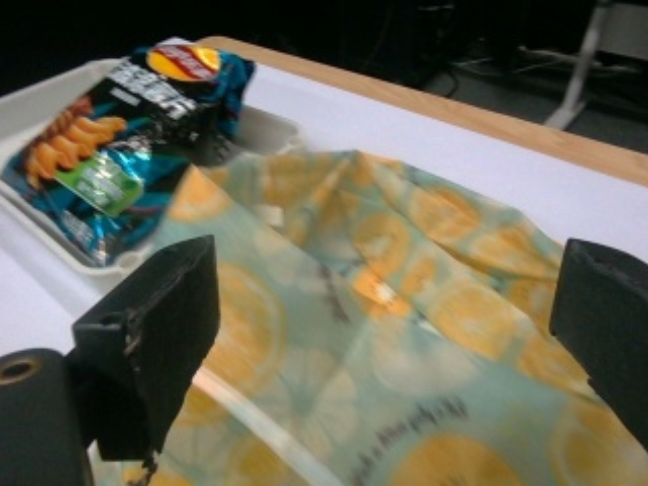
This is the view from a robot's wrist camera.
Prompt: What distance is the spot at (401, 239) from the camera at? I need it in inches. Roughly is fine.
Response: 12 in

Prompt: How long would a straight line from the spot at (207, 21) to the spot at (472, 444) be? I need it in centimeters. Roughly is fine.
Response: 158 cm

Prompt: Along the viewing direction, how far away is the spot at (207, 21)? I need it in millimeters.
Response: 1447 mm

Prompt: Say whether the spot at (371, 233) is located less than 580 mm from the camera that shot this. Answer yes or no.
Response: yes

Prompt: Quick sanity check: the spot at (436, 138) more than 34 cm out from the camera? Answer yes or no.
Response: yes

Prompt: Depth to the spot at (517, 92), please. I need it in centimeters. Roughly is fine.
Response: 176 cm

